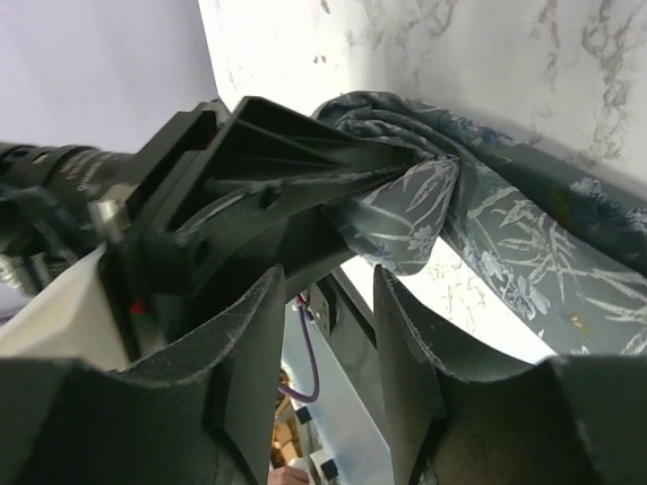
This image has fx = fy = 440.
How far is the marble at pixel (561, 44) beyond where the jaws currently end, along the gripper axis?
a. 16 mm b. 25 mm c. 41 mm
c.
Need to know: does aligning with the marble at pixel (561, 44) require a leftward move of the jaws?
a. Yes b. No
b.
